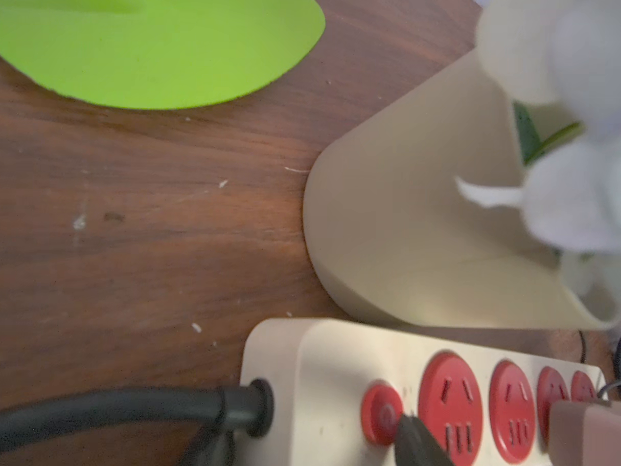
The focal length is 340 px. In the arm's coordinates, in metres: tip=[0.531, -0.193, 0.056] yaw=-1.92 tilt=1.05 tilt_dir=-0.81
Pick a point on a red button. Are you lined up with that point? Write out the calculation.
Red button: pixel (380, 413)
Spot straight below the gripper: (311, 414)
Gap right in the image: about 0.015 m
Gap up in the image: about 0.001 m
Image right, in the arm's axes = (cos(yaw), sin(yaw)) = (cos(-1.92), sin(-1.92)) = (-0.342, -0.940)
Image up, in the arm's axes = (-sin(yaw), cos(yaw)) = (0.940, -0.342)
Move = gap right * image right + gap up * image up = 0.015 * (-0.342, -0.940) + 0.001 * (0.940, -0.342) = (-0.004, -0.014) m
New position = tip + move = (0.531, -0.193) + (-0.004, -0.014) = (0.527, -0.207) m
Distance to move = sqrt((-0.004)^2 + (-0.014)^2) = 0.015 m
Lined up (within 0.02 m)? 0.015 < 0.02, so yes
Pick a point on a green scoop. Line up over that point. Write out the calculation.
Green scoop: pixel (139, 16)
Spot straight below the gripper: (311, 414)
Gap right in the image: about -0.063 m
Gap up in the image: about 0.104 m
Image right, in the arm's axes = (cos(yaw), sin(yaw)) = (cos(-1.92), sin(-1.92)) = (-0.342, -0.940)
Image up, in the arm's axes = (-sin(yaw), cos(yaw)) = (0.940, -0.342)
Move = gap right * image right + gap up * image up = -0.063 * (-0.342, -0.940) + 0.104 * (0.940, -0.342) = (0.119, 0.024) m
New position = tip + move = (0.531, -0.193) + (0.119, 0.024) = (0.650, -0.169) m
Distance to move = sqrt(0.119^2 + 0.024^2) = 0.121 m
Lined up to begin with (within 0.02 m)? 0.121 >= 0.02, so no
